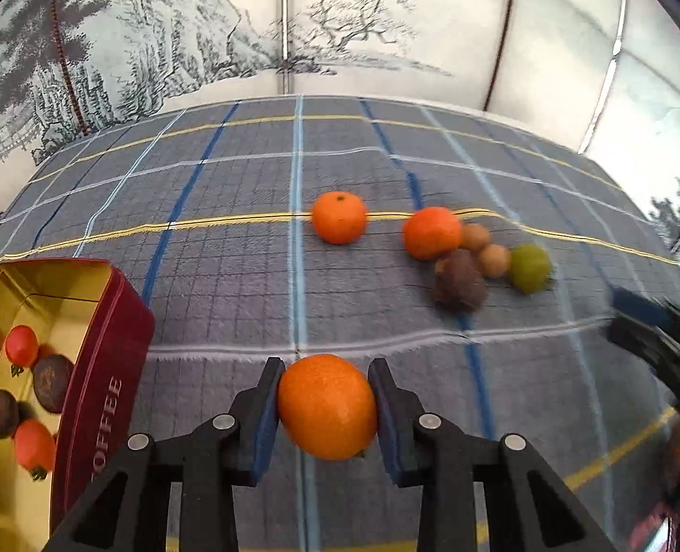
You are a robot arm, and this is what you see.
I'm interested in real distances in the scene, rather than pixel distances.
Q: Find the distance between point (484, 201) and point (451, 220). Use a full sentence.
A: Taking depth into account, point (484, 201) and point (451, 220) are 116 mm apart.
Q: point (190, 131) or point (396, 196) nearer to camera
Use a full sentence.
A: Between point (190, 131) and point (396, 196), the one closer to the camera is point (396, 196).
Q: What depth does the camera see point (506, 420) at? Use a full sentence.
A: The depth of point (506, 420) is 132 mm.
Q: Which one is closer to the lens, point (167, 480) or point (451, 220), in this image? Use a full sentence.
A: In the depth comparison of point (167, 480) and point (451, 220), the closer one is point (167, 480).
